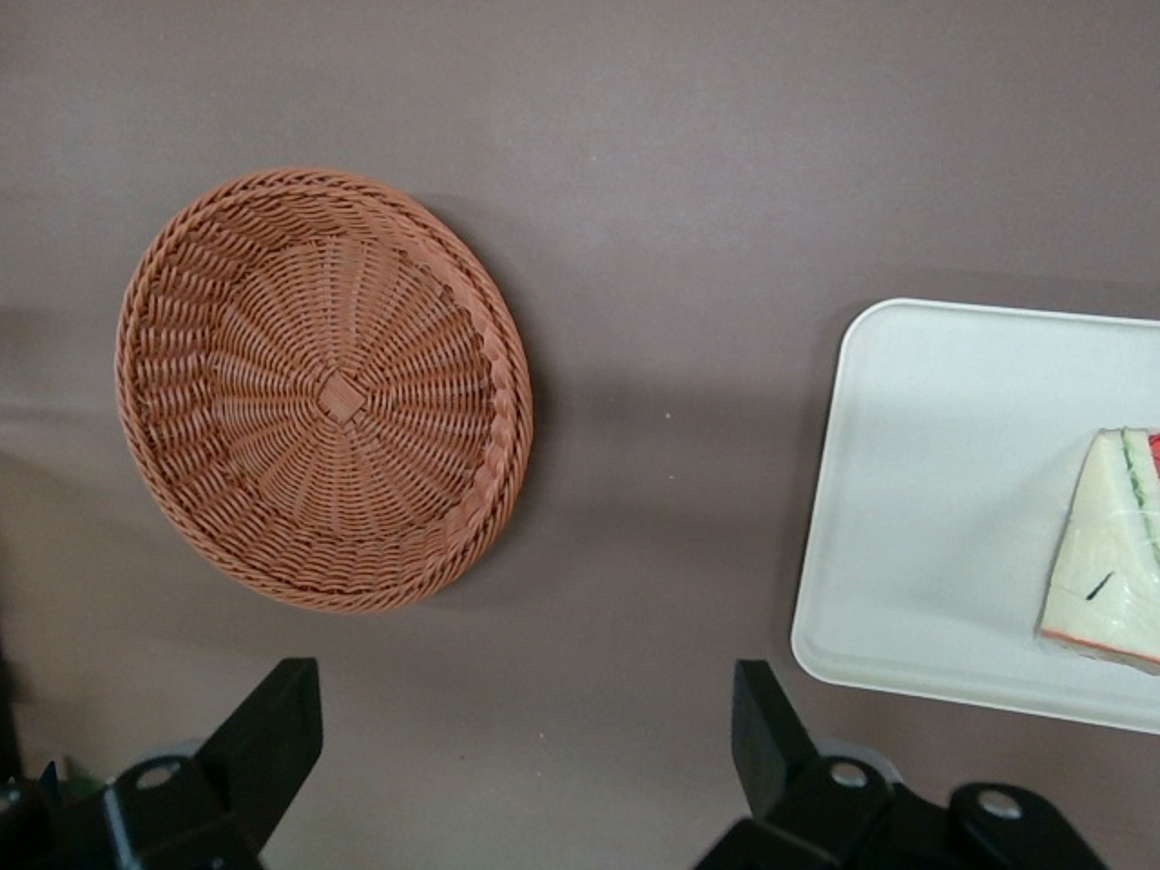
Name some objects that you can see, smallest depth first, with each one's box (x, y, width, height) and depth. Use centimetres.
sandwich wedge: [1039, 428, 121, 244]; 41.1 cm
white rectangular tray: [792, 299, 368, 433]; 44.7 cm
brown wicker basket: [116, 169, 415, 444]; 49.5 cm

